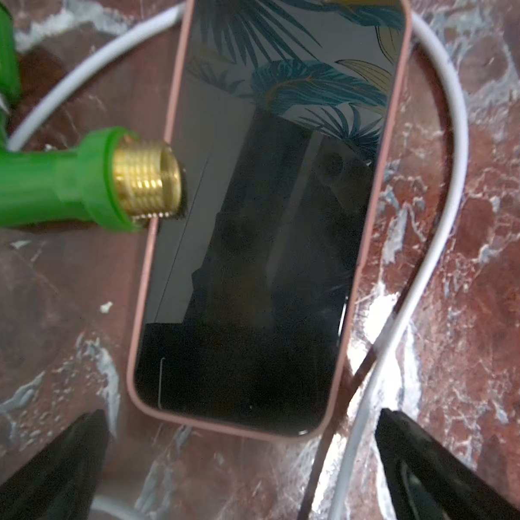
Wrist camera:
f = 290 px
gripper tip distance to the pink-cased phone (centimetres) = 12.9
